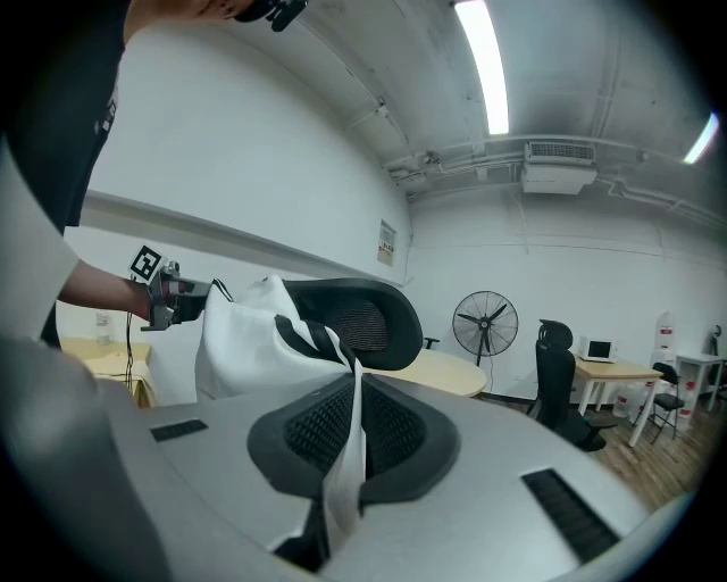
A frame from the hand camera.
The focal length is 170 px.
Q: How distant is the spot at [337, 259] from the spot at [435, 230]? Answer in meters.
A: 1.865
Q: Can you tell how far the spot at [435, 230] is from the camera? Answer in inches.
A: 102.0
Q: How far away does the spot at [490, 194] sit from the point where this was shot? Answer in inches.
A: 82.4
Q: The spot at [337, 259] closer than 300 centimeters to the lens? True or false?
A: True
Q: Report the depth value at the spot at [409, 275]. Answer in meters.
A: 2.769
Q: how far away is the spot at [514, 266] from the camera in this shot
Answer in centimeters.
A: 188.3
